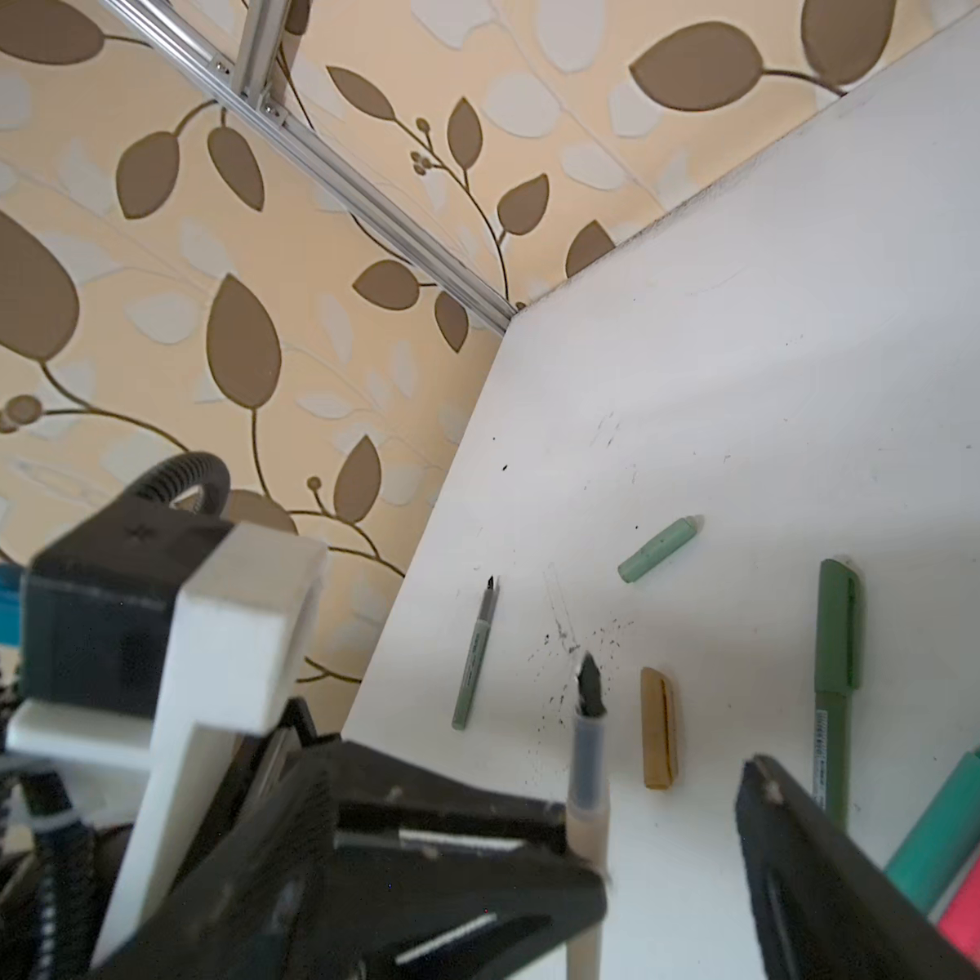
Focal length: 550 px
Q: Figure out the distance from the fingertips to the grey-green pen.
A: 374 mm
